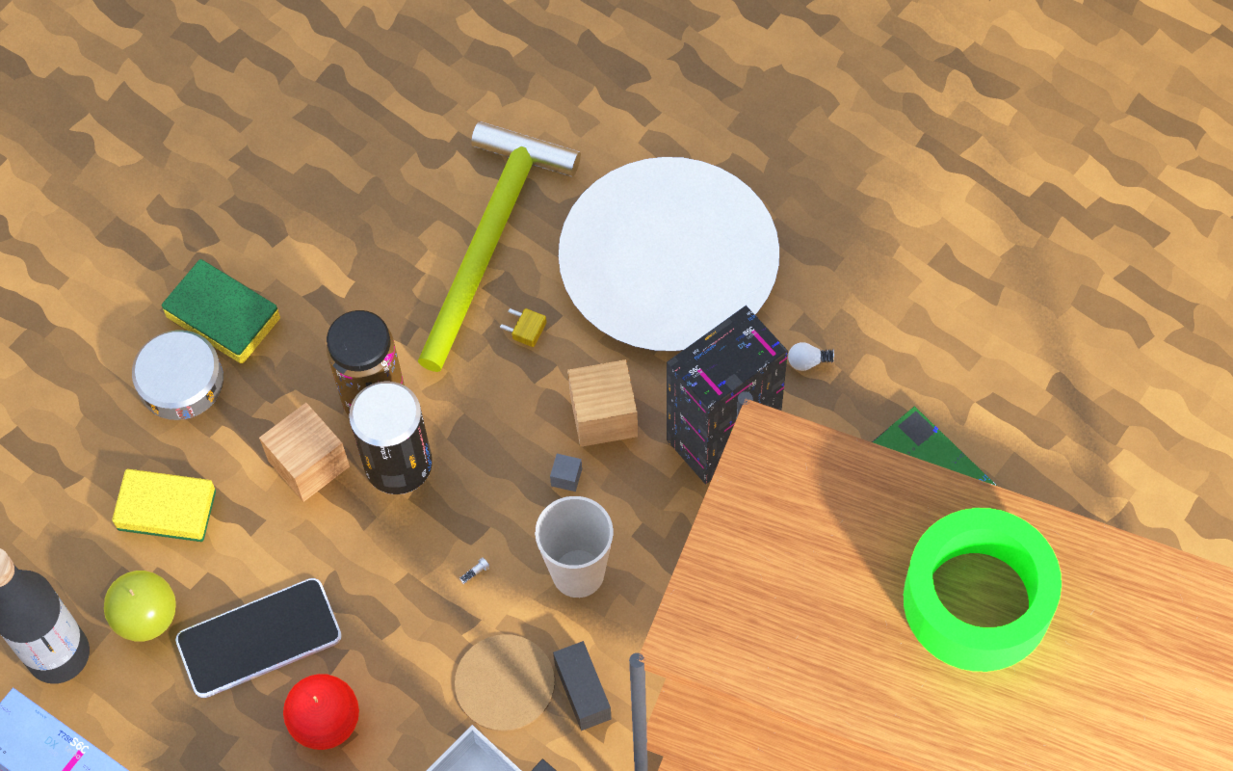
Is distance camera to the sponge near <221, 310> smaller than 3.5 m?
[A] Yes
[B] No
A

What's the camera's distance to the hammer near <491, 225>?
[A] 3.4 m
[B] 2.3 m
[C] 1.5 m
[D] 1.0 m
B

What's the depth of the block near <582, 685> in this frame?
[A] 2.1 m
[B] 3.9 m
A

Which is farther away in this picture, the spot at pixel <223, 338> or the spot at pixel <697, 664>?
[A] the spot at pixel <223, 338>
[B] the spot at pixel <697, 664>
A

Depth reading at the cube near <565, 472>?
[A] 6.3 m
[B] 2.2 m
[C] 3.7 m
B

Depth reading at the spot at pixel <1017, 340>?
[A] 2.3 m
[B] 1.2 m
A

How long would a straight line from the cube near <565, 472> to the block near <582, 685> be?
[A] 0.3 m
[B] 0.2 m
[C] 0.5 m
B

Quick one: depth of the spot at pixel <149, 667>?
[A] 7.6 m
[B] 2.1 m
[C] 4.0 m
B

